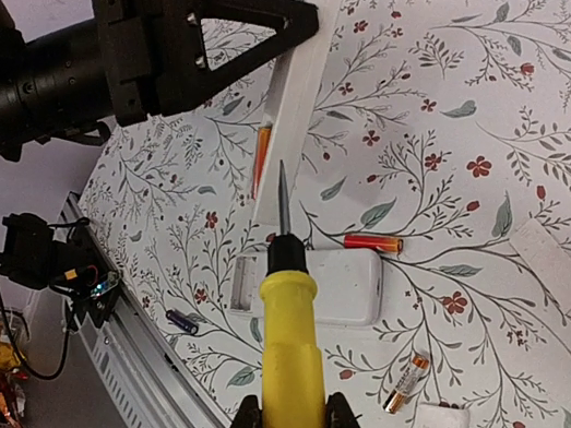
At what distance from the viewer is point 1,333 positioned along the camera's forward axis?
1.988ft

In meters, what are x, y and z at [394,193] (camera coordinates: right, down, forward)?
(0.081, -0.015, 0.269)

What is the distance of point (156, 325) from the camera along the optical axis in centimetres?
37.6

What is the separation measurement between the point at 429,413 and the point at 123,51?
0.855ft

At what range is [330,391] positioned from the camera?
0.25m

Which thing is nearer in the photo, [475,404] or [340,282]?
[475,404]

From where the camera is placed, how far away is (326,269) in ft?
0.86

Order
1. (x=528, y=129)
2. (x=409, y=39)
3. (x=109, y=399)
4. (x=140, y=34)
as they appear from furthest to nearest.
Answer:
(x=109, y=399)
(x=409, y=39)
(x=528, y=129)
(x=140, y=34)

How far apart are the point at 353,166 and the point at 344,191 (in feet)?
0.07

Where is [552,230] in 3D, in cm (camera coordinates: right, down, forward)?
(17.0, 1.0, 19.5)

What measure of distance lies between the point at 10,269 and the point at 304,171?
36.6 centimetres

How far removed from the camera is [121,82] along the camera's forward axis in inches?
5.55

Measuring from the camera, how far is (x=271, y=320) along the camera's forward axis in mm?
104

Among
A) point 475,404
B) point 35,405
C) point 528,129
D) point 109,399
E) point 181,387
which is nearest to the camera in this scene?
point 475,404

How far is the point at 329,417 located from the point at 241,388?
0.796 feet

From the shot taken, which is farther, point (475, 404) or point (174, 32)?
point (475, 404)

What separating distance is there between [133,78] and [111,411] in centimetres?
41.2

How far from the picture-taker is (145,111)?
15.0 centimetres

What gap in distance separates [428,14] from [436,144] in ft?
0.46

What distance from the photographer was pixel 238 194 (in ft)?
1.19

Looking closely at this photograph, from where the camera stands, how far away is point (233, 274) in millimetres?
335

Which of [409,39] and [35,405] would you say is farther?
[35,405]

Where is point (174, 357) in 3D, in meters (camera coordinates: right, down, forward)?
(-0.113, 0.145, 0.348)
